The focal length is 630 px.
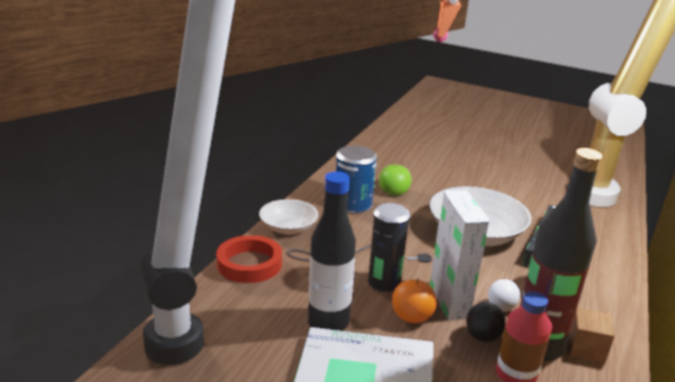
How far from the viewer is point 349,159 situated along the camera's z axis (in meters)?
1.146

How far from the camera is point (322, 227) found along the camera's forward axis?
82.4 centimetres

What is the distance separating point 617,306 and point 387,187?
1.580ft

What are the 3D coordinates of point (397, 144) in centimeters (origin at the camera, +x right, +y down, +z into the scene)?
(14.4, -11.1, 150.1)

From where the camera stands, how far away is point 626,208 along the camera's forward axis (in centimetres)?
127.5

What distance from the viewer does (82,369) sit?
182.0cm

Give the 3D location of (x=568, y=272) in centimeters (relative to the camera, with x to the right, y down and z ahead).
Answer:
(29.5, 10.4, 78.0)

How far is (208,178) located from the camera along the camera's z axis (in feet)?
9.458

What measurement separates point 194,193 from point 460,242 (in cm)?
35.9

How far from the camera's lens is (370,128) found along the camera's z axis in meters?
1.580

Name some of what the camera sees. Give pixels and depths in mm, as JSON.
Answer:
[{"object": "box", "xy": [457, 253], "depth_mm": 872}, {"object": "can", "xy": [387, 247], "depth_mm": 934}, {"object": "ball", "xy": [504, 295], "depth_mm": 919}]

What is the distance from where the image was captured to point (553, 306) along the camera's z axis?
807 millimetres

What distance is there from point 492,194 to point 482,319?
399 mm

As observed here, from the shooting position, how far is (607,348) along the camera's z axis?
0.838m
